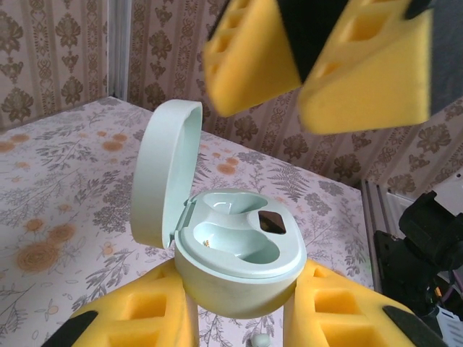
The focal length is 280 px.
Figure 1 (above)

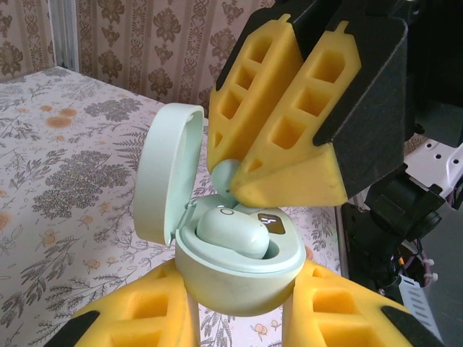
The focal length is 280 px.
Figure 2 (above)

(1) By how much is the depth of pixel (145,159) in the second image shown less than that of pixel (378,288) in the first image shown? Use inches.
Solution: 14.3
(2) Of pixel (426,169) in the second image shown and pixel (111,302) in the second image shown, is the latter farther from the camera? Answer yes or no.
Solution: no
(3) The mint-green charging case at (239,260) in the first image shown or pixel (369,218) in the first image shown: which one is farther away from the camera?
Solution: pixel (369,218) in the first image shown
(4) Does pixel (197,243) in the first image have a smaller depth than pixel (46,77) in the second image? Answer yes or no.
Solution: yes
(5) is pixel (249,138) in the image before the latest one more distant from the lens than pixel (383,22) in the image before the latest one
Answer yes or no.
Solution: yes
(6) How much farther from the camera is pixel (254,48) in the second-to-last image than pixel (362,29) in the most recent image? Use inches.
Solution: 1.9
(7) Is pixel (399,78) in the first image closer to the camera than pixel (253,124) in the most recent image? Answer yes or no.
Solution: yes
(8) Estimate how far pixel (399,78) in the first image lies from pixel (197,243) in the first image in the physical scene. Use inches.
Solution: 2.9
